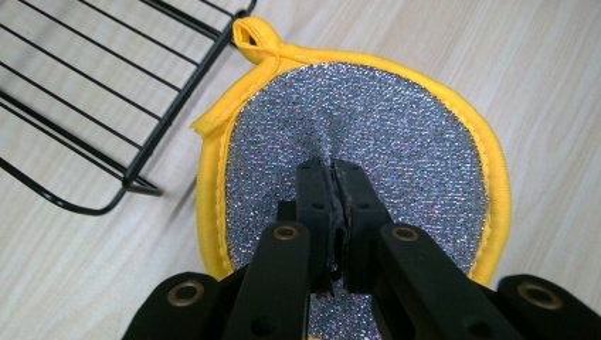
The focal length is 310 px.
<question>Which one is more distant from the lens: the spot at (600, 201) or the spot at (325, 121)?</question>
<answer>The spot at (600, 201).</answer>
<question>Which one is more distant from the lens: the spot at (253, 125) or the spot at (562, 149)?</question>
<answer>The spot at (562, 149).</answer>
<question>Which one is more distant from the lens: the spot at (209, 220) or the spot at (166, 105)?</question>
<answer>The spot at (166, 105).</answer>
<question>Tell me the distance between the camera and the spot at (389, 55).</question>
<answer>Approx. 20.1 centimetres.</answer>
